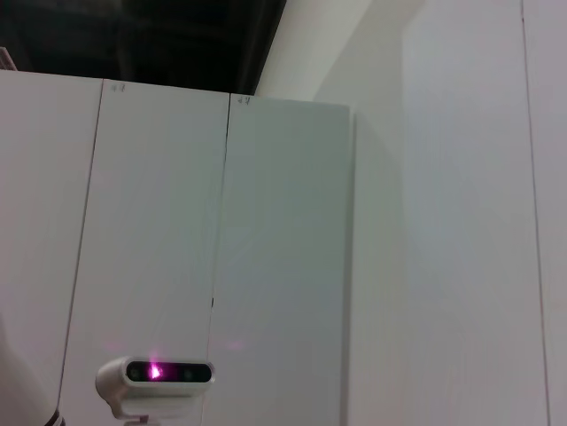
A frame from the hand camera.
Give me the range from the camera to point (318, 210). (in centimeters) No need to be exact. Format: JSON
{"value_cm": 119}

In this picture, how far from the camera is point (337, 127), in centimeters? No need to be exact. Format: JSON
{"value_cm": 124}

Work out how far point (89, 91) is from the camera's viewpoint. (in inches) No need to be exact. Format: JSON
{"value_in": 45}

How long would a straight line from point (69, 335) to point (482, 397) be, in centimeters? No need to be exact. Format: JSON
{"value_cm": 76}

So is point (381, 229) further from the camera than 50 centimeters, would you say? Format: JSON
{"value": true}

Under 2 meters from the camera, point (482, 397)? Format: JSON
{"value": true}

